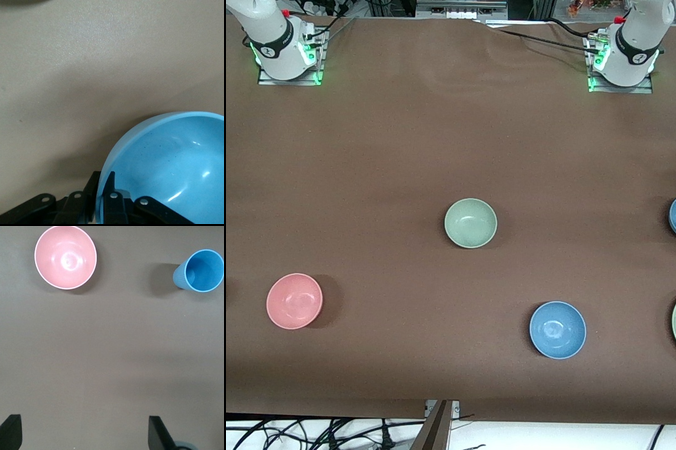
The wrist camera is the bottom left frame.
Question: How deep is the bowl seen at <65, 257> relative to the fingertips, in the gripper's pointing direction? Roughly is fine.
Answer: approximately 15 inches

Question: In end-effector terms, how much left/right and up/down until the tool tip points at the bowl seen at <65, 257>? Roughly is fine.
Answer: 3 inches to the left, 9 inches up

